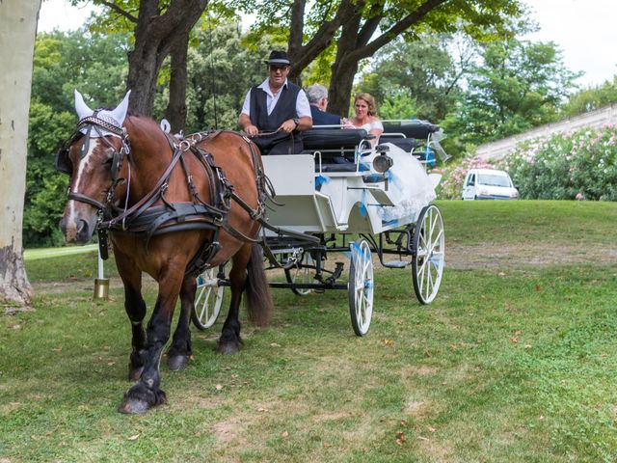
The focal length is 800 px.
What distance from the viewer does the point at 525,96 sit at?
176 feet

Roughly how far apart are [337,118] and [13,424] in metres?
4.83

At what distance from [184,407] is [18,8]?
5.33 m

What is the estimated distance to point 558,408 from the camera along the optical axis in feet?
16.9

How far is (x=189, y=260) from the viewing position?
5.87m

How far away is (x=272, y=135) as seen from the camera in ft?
25.2

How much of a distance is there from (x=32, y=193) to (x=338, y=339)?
37759 mm

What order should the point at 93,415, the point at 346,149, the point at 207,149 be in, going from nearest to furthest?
the point at 93,415 < the point at 207,149 < the point at 346,149

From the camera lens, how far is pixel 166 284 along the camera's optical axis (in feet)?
18.0

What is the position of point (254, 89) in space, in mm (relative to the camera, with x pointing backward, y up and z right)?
(-7840, 1400, -536)

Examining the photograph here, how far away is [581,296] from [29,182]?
119ft

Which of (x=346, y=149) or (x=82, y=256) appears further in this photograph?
(x=82, y=256)

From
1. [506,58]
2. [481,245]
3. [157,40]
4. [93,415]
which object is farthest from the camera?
[506,58]

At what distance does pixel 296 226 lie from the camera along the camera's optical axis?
7957 mm

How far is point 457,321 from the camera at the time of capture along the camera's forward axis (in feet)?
27.0

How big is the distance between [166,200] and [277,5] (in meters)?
15.3

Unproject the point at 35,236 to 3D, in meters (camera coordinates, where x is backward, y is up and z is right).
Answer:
(-43.22, -0.29, -14.83)

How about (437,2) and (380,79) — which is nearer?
(437,2)

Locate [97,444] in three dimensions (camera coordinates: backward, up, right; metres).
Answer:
(-4.72, -1.26, -1.25)

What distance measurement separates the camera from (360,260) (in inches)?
309

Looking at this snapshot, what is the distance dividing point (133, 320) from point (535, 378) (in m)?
3.05

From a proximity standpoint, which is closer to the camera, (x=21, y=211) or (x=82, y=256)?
(x=21, y=211)

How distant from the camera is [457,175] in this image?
38531mm
